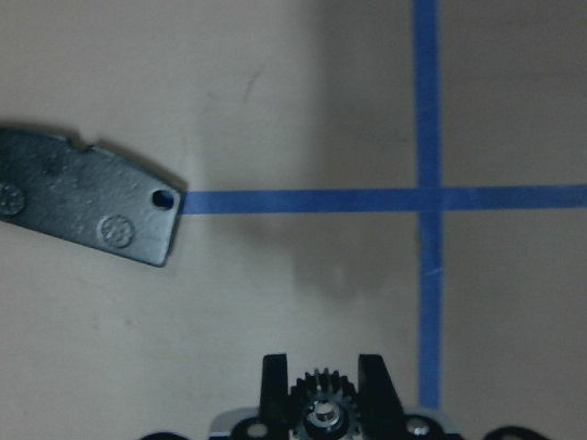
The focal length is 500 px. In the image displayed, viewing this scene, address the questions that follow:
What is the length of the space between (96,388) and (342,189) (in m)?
0.14

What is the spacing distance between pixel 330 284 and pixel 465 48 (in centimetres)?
11.1

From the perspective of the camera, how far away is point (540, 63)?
7.85 inches

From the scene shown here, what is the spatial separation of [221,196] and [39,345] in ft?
0.36

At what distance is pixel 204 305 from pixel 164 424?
0.06 meters

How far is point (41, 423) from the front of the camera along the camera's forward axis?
0.771 feet

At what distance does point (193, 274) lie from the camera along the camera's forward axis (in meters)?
0.22

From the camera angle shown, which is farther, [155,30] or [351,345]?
[351,345]

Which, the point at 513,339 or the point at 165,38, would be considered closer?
the point at 165,38

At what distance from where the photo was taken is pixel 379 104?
0.666 feet

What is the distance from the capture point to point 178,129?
0.20 metres

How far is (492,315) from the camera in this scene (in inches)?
8.77

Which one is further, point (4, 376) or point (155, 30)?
point (4, 376)

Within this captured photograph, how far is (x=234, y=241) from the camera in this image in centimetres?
21.5

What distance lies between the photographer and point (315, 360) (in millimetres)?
227

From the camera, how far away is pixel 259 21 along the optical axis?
196mm

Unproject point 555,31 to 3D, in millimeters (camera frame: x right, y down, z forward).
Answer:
(103, -74, 197)

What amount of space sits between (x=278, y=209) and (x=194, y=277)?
0.157ft

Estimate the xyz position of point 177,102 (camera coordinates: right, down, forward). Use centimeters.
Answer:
(-4.7, -4.8, 20.3)

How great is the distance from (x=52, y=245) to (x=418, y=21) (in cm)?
17.9

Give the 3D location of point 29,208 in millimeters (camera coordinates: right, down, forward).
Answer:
(-108, -5, 203)
